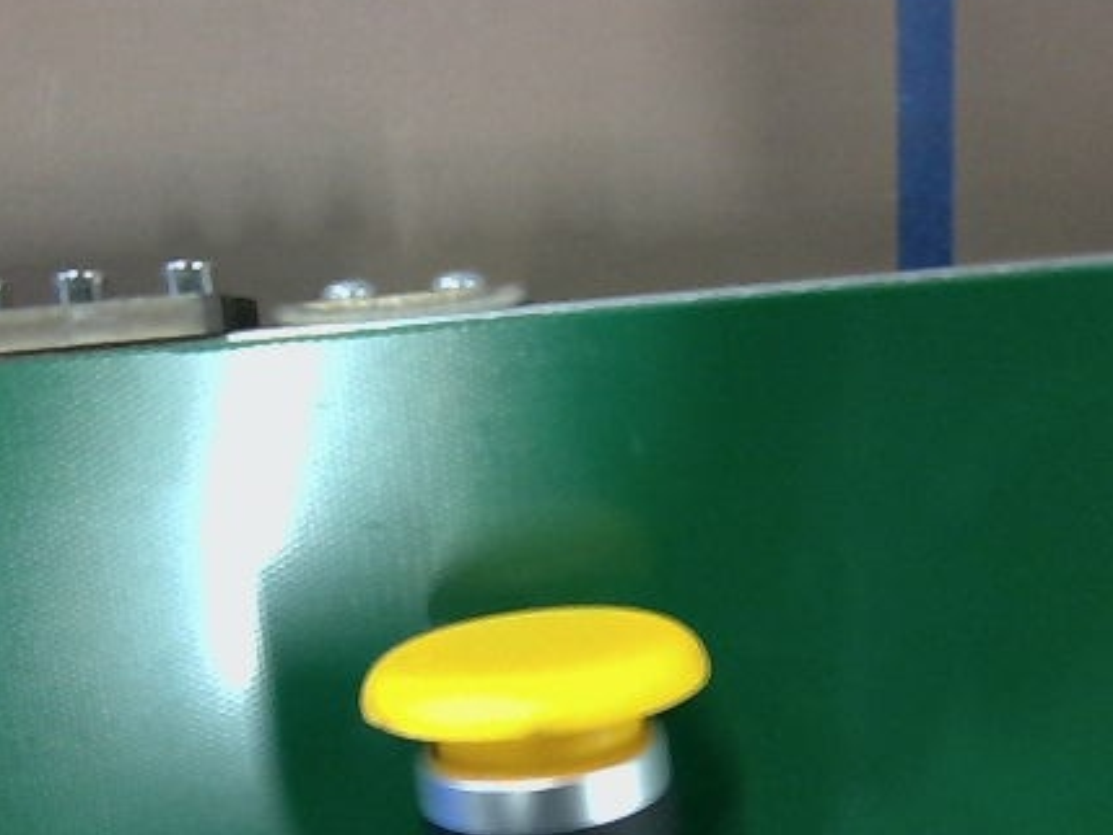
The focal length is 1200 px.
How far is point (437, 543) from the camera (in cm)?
16.2
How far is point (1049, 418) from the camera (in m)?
0.16
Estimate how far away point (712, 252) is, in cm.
22.0
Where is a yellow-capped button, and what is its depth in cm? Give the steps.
Location: (540, 678)
Edges: (361, 708), (710, 658)
Span in pixels = √((710 - 361)² + (708 - 658)²) = 353 px
Actual span ≈ 4.2 cm
Depth = focal length · actual span / span in pixels = 1200 · 4.2 / 353 = 14.3 cm
